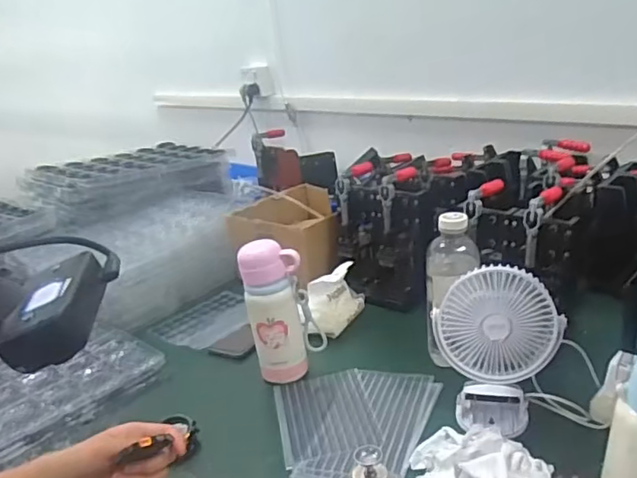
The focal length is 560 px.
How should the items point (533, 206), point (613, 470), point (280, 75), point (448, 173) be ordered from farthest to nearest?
point (280, 75)
point (448, 173)
point (533, 206)
point (613, 470)

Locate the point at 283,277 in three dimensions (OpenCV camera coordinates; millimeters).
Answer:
(-48, 57, 807)

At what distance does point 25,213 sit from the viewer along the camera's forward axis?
1.33 meters

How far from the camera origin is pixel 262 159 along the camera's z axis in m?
1.38

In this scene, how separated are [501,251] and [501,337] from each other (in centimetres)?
23.9

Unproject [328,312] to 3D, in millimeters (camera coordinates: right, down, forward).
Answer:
(19, 127, 949)

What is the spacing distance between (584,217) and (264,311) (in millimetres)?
602

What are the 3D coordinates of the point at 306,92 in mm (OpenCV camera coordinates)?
(-29, -426, 1729)

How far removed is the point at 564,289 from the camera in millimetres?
846

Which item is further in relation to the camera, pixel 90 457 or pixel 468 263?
pixel 468 263

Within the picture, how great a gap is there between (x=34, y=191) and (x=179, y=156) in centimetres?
36.2

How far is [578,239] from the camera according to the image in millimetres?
997

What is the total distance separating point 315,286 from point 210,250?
363mm

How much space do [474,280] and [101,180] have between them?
972mm

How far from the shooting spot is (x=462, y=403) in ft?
2.40

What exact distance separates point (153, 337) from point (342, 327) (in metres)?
0.34

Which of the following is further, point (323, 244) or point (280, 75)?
point (280, 75)

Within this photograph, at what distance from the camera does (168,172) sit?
1459 mm

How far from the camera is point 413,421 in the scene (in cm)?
72.0

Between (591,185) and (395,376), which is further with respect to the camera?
(591,185)

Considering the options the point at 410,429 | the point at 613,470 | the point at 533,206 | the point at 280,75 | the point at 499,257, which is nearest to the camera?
the point at 613,470

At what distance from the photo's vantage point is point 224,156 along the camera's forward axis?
1.59 m

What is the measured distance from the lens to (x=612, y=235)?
0.97 meters
